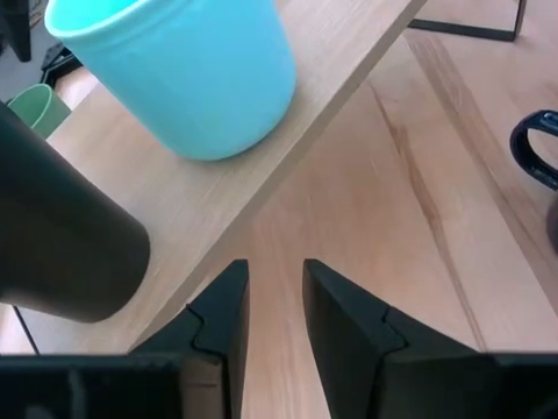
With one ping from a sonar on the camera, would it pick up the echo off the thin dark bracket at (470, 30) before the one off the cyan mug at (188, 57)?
No

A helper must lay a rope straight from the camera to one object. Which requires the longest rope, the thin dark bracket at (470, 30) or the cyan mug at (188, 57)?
The thin dark bracket

